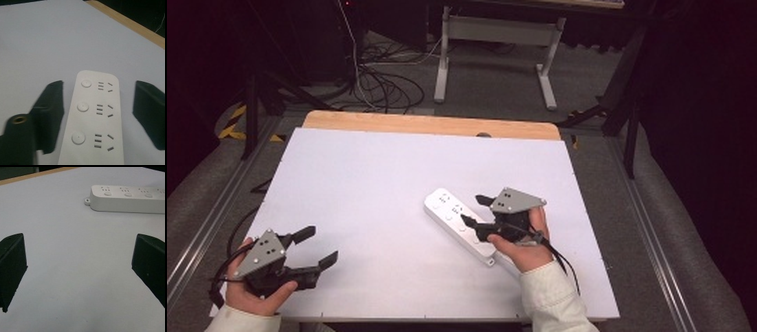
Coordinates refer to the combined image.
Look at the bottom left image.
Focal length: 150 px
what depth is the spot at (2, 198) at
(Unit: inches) about 14.0 inches
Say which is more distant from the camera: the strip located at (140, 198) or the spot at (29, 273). the strip located at (140, 198)
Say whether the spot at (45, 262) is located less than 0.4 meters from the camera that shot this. yes
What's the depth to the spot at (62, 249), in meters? about 0.229 meters
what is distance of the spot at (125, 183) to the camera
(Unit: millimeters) about 492 millimeters
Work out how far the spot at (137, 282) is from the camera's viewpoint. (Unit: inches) about 7.6 inches
